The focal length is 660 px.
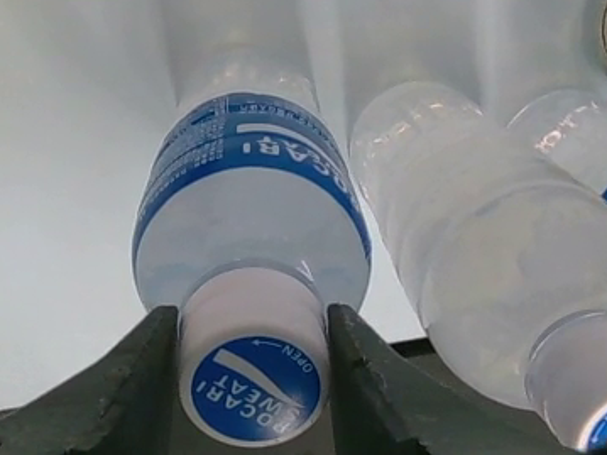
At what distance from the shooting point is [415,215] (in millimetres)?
212

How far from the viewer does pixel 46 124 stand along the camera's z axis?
0.31 m

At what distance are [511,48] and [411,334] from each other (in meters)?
0.16

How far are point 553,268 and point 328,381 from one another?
0.07 m

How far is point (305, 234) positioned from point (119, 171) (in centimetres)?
18.7

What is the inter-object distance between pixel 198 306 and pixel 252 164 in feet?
0.14

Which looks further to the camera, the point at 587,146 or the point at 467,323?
the point at 587,146

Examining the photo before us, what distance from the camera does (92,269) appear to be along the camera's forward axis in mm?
337

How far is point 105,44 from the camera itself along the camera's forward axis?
0.966 feet

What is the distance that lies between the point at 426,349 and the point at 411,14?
0.595 feet

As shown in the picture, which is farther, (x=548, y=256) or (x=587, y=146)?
(x=587, y=146)

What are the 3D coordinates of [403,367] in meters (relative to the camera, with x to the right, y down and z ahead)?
(0.016, 0.022, 0.105)

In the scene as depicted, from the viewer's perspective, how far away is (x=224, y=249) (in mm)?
153

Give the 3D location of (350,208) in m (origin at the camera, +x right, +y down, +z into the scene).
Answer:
(0.012, -0.005, 0.166)

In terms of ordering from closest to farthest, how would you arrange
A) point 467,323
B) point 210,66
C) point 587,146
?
point 467,323 < point 587,146 < point 210,66

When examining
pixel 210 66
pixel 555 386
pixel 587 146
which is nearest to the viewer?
pixel 555 386

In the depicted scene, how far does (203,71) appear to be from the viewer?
300 mm

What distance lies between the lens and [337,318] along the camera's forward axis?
13.3cm

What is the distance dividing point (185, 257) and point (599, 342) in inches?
3.68

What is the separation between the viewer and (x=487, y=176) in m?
0.20

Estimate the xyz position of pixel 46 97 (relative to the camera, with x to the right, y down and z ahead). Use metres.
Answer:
(-0.120, -0.061, 0.301)

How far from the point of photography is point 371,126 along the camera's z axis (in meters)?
0.30
